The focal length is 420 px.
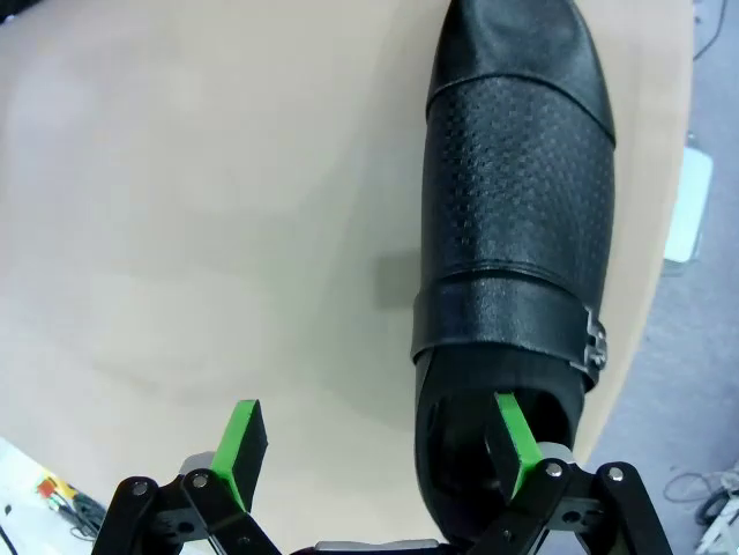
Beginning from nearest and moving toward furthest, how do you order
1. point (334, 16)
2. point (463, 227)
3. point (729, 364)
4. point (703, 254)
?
point (463, 227) → point (334, 16) → point (703, 254) → point (729, 364)

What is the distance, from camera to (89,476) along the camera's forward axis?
0.42 meters

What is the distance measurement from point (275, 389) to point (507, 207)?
200 millimetres

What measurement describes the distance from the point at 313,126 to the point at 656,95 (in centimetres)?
17.6

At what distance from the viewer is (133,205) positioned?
244 mm

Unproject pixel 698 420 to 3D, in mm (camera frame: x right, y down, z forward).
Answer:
(1201, 492, 1147)

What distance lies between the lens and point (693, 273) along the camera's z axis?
991mm

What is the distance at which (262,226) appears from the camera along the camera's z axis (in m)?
0.23

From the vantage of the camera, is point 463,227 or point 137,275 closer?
point 463,227

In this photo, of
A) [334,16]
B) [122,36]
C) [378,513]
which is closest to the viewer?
[334,16]

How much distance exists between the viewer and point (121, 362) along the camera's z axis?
11.96 inches

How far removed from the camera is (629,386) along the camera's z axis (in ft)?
3.82

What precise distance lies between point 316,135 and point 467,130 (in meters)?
0.09

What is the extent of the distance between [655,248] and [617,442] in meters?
1.41

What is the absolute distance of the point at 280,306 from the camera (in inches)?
9.69

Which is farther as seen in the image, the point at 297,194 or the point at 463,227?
the point at 297,194

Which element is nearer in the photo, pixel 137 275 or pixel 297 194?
pixel 297 194

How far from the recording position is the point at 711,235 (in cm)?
93.9

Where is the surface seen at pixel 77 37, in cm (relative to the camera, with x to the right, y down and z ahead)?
(-20.9, -17.7, 20.5)

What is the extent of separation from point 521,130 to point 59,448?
60.5 cm

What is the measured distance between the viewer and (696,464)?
1213 mm

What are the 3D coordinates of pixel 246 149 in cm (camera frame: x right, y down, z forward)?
(-6.9, -7.5, 21.4)

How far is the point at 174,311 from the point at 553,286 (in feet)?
0.79
